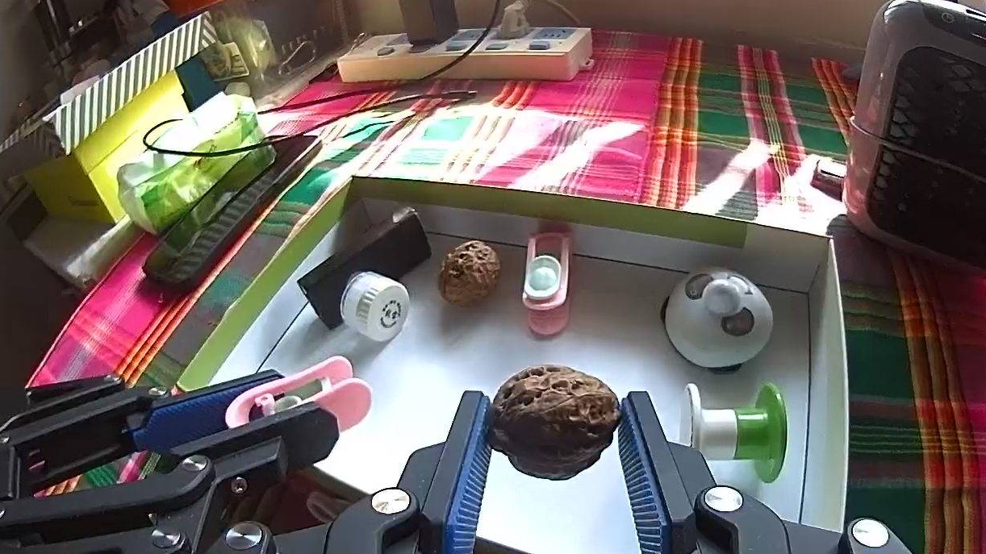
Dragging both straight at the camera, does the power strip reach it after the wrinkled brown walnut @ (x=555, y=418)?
Yes.
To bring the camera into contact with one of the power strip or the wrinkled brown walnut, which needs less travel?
The wrinkled brown walnut.
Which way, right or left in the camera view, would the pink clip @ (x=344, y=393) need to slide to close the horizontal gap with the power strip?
Right.
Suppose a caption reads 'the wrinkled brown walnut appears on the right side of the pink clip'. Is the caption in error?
No.
